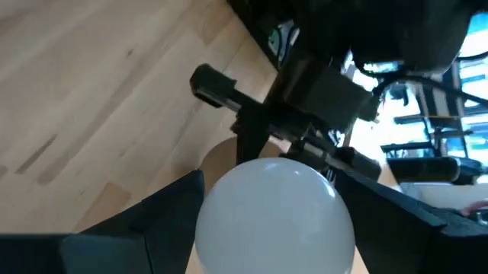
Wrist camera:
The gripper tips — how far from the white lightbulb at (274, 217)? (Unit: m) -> 0.026
